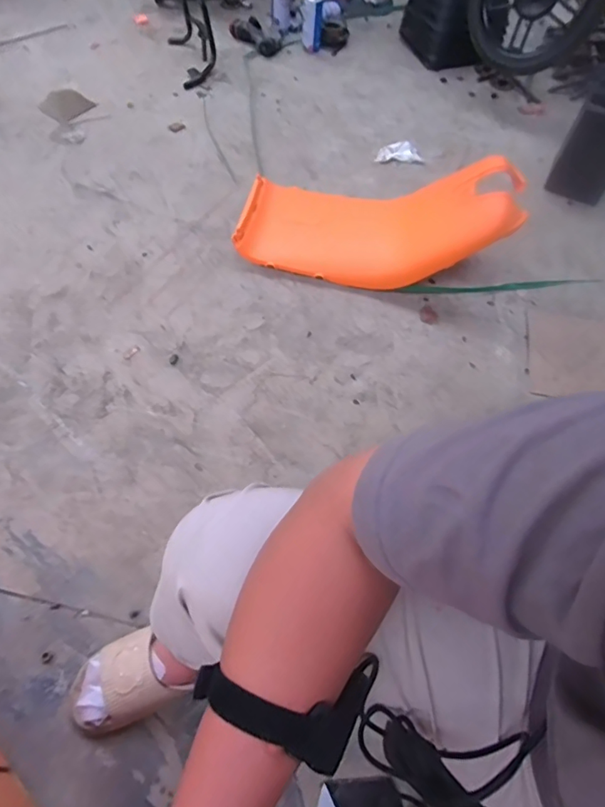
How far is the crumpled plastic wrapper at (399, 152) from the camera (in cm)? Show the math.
Endpoints: (374, 158), (423, 158)
Real size ≈ 15.5 cm
Apparent size = 423 − 374 = 49 px
Focal length ≈ 480 px
Distance = focal length × real size / apparent size = 480 × 15.5 / 49 = 151.8 cm
